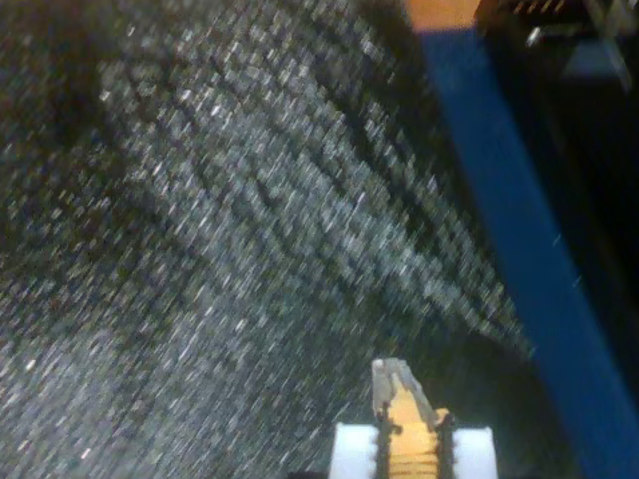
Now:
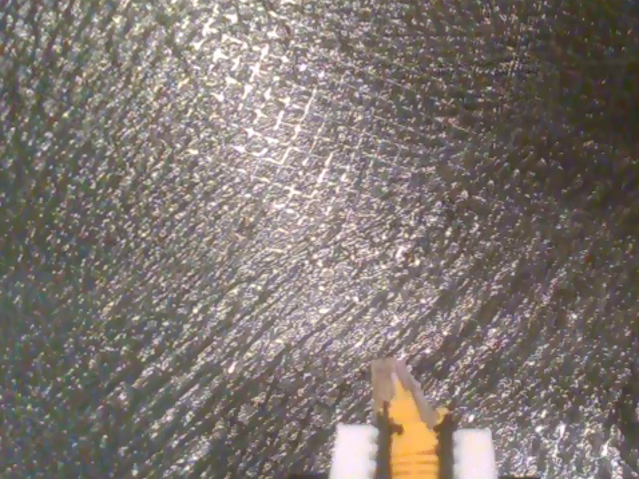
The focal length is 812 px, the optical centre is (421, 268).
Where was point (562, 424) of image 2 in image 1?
out of view
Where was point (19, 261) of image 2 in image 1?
out of view
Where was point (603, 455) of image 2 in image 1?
out of view
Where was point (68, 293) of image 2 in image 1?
out of view
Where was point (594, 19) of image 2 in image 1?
[430, 360]
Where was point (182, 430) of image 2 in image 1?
out of view
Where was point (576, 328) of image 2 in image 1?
out of view
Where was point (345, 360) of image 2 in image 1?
out of view
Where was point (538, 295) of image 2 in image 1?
out of view
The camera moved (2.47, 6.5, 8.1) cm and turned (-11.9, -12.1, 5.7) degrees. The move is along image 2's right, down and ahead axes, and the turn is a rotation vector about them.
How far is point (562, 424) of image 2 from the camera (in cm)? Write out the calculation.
In image 1: out of view, so can't triangulate
Depth ≈ 33.8 cm
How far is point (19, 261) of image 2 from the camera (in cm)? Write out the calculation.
In image 1: out of view, so can't triangulate
Depth ≈ 33.5 cm
